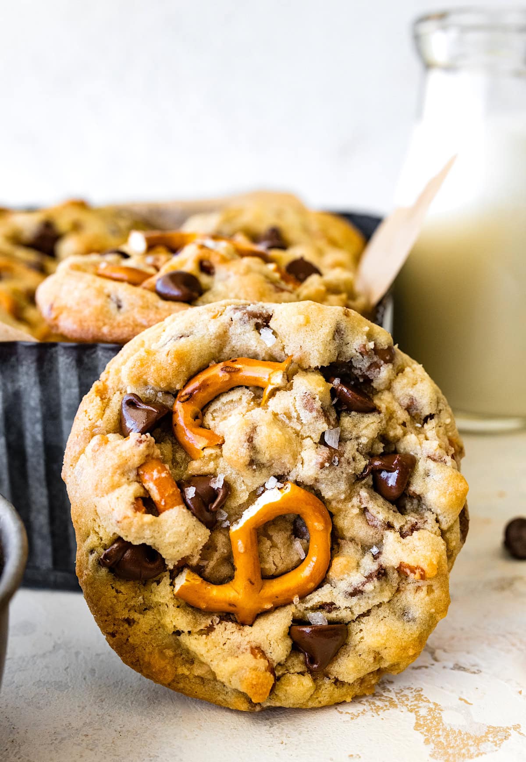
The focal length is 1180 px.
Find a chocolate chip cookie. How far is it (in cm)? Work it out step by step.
Position in the image: (264, 505)
Endpoints: (213, 304), (319, 703)
Span in pixels = √((319 - 213)² + (703 - 304)²) = 413 px
Real span ≈ 9.0 cm
Depth = focal length × real span / span in pixels = 1180 × 9.0 / 413 = 25.7 cm
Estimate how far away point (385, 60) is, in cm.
52.1
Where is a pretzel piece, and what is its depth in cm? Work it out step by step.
Position in the image: (248, 564)
Endpoints: (203, 610), (325, 507)
Span in pixels = √((325 - 203)² + (610 - 507)²) = 160 px
Real span ≈ 3.4 cm
Depth = focal length × real span / span in pixels = 1180 × 3.4 / 160 = 25.1 cm
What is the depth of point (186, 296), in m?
0.29
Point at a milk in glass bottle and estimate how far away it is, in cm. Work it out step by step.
Position in the image: (468, 218)
Endpoints: (468, 428), (471, 11)
Span in pixels = √((471 - 468)² + (428 - 11)²) = 417 px
Real span ≈ 13.6 cm
Depth = focal length × real span / span in pixels = 1180 × 13.6 / 417 = 38.5 cm
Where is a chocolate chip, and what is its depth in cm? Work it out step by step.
Position in the image: (133, 561)
Endpoints: (102, 555), (165, 567)
Span in pixels = √((165 - 102)² + (567 - 555)²) = 64 px
Real span ≈ 1.4 cm
Depth = focal length × real span / span in pixels = 1180 × 1.4 / 64 = 25.8 cm
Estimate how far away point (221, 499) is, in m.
0.25
